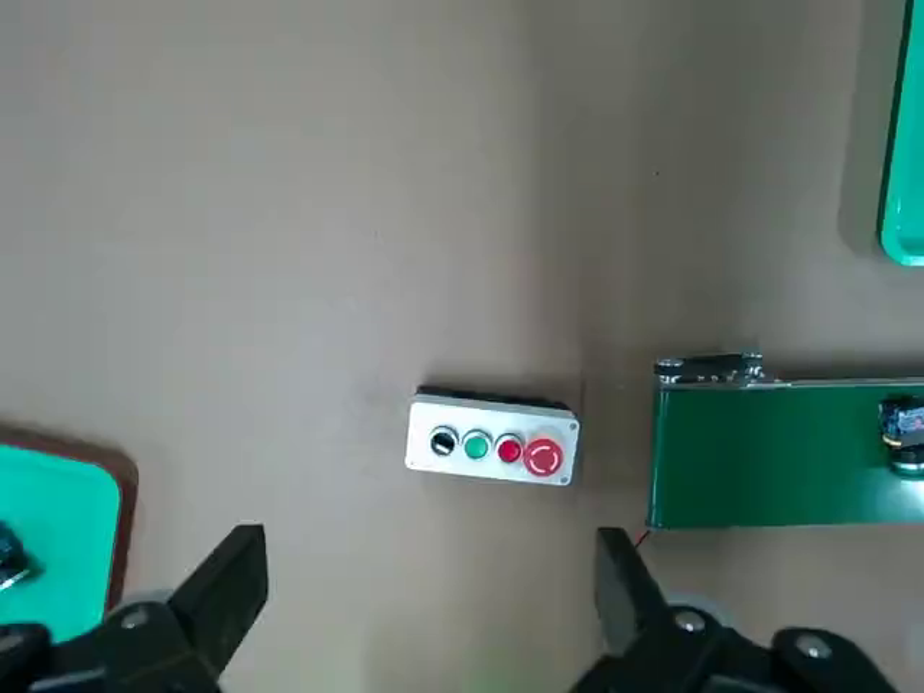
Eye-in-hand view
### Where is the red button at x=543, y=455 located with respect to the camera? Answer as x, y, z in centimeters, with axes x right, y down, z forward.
(7.7, 9.9, 54.7)

